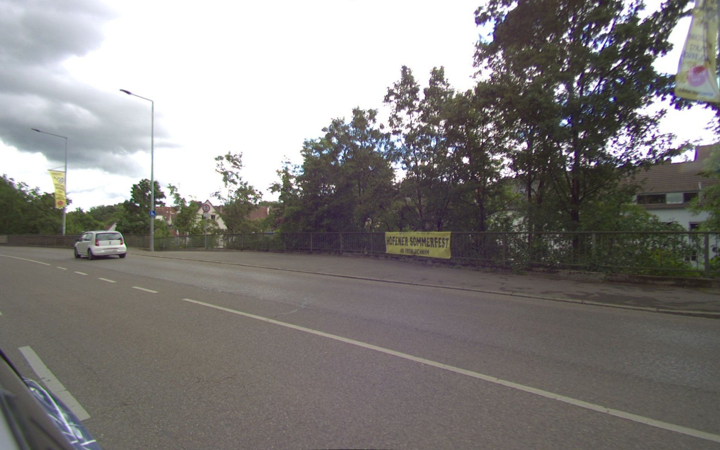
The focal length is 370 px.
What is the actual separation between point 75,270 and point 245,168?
1963 centimetres

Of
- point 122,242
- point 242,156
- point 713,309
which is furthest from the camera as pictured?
point 242,156

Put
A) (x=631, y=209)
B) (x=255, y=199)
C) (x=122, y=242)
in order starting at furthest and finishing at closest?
(x=255, y=199), (x=122, y=242), (x=631, y=209)

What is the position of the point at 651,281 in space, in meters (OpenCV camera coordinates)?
(6.89, 1.31, 8.67)

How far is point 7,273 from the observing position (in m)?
14.7

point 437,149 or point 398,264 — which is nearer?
point 398,264

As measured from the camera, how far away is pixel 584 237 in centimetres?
1062

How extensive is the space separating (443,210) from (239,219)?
1749cm

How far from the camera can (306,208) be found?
894 inches

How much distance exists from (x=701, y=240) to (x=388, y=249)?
12748 millimetres

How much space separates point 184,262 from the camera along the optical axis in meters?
17.4

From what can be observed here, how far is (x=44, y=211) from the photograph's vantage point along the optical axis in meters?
49.6

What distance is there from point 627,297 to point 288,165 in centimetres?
2207

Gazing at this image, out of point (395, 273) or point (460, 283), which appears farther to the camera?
point (395, 273)

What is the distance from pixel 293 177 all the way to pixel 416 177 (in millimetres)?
7856

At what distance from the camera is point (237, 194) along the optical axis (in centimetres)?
3355

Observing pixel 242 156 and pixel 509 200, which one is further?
pixel 242 156

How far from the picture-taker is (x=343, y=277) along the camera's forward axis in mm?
11166

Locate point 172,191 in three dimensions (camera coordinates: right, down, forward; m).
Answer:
(-18.12, -3.15, 37.22)

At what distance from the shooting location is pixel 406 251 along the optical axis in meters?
15.2

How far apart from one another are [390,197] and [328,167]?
5.96 metres

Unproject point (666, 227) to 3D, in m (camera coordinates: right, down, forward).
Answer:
(7.84, 0.10, 9.41)

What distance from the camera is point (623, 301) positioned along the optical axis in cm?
693
